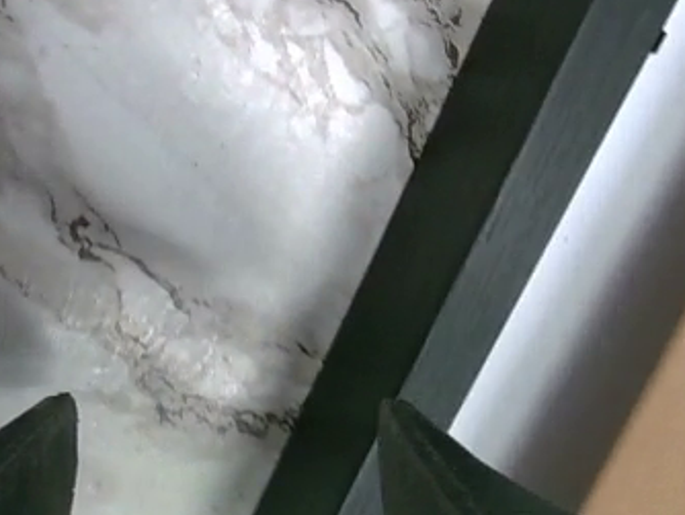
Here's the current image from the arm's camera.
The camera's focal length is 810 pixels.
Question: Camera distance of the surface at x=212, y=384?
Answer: Approximately 6.7 in.

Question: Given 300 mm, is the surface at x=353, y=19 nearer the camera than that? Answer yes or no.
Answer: Yes.

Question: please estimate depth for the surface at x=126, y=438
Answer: Somewhere near 6.5 in.

